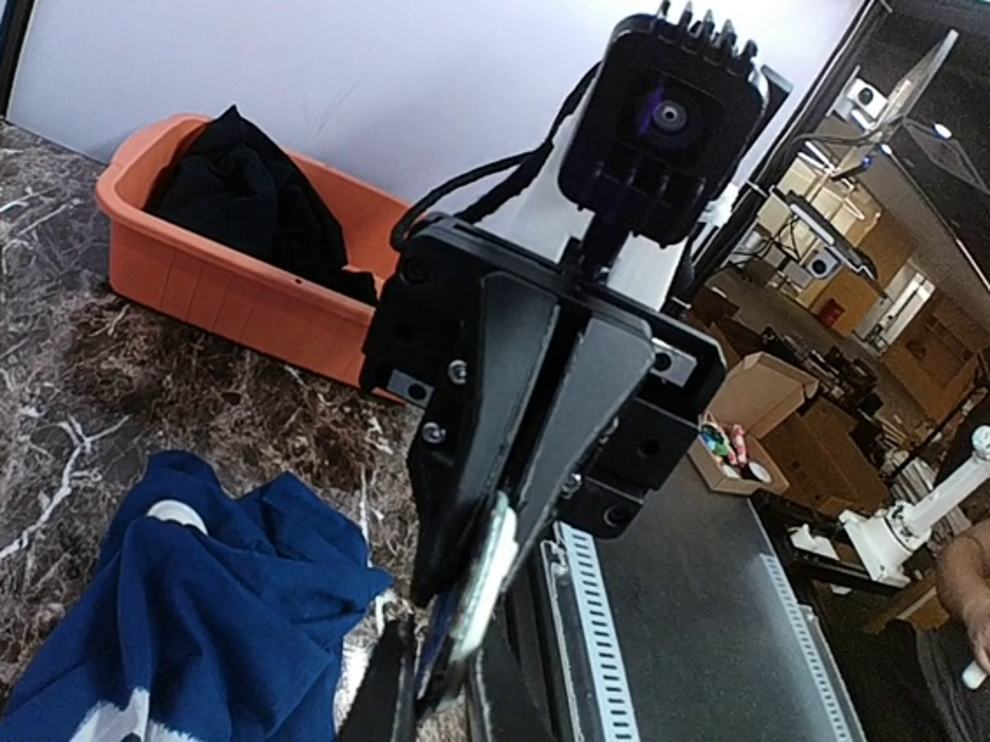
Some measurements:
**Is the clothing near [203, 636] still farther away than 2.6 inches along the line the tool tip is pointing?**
yes

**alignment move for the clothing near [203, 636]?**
The offset is 4.5 inches left and 6.3 inches down.

